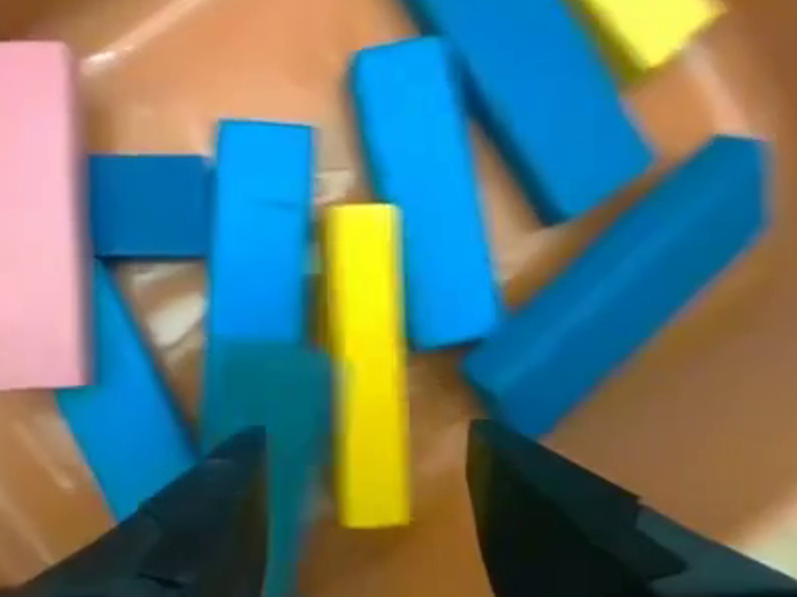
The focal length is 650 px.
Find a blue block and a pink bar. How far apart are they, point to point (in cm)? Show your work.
Blue block: at (570, 336), depth ~ 15.2 cm
Pink bar: at (20, 158), depth ~ 13.7 cm
Gap across the image ~ 12.9 cm
Depth gap = 15.2 - 13.7 = 1.5 cm
Distance = sqrt(gap across the image**2 + depth gap**2) = sqrt(12.9**2 + 1.5**2) = 13.0 cm
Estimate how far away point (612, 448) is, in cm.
15.5
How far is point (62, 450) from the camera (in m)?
0.169
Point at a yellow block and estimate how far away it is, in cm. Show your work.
Pixel: (362, 226)
Edge pixels: (359, 204), (373, 527)
Span in pixels = sqrt((373 - 359)**2 + (527 - 204)**2) = 323 px
Actual span ~ 7.4 cm
Depth = focal length * actual span / span in pixels = 650 * 7.4 / 323 = 14.9 cm
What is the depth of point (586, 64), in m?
0.160
